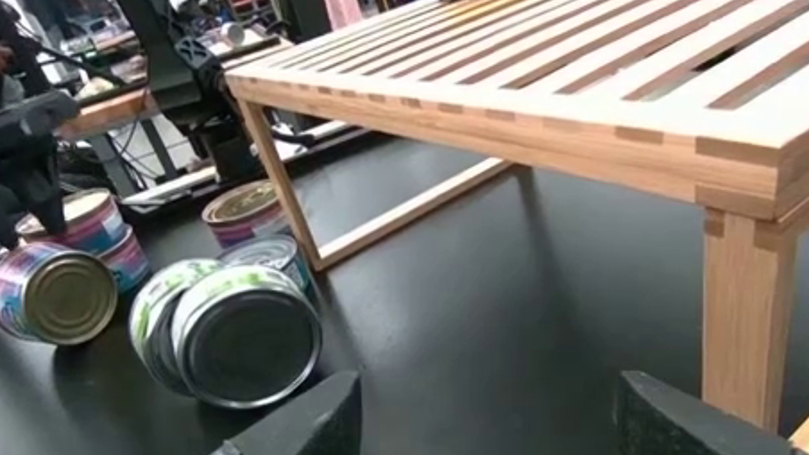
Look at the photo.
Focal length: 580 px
Estimate how far the silver-lidded tin near x=244, y=326 sits to the left or right of the gripper tips. Answer in cm.
=> Left 12.0 cm.
how far in front of the tool tip is the silver-lidded tin near x=244, y=326, along the approach
Answer in cm.
=> 21.4 cm.
